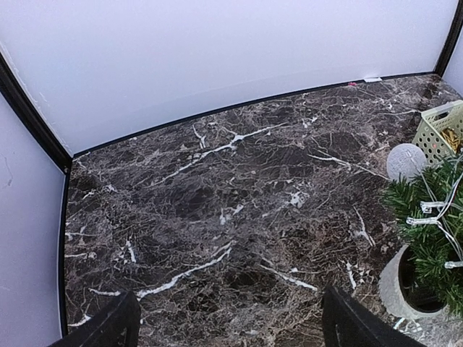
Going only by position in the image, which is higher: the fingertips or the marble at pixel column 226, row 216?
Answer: the marble at pixel column 226, row 216
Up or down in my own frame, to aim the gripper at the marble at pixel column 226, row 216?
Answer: down
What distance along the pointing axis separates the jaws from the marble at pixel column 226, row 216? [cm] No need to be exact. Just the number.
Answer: 25
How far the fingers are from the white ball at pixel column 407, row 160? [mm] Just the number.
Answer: 233
